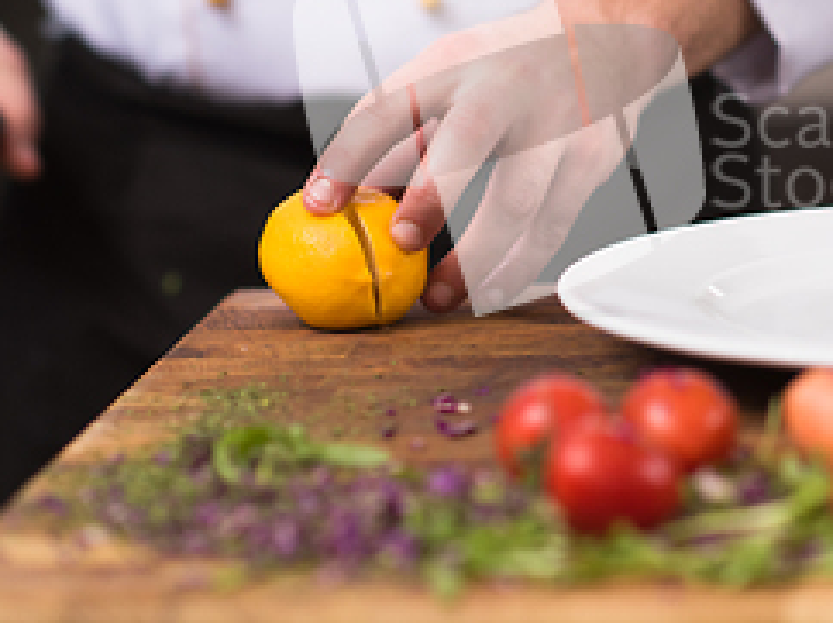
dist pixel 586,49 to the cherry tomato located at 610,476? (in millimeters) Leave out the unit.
290

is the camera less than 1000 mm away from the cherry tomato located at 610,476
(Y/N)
Y.

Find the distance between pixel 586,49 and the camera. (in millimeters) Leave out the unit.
1012

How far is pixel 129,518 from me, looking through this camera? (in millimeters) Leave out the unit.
793

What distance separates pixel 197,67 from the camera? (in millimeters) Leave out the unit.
1213

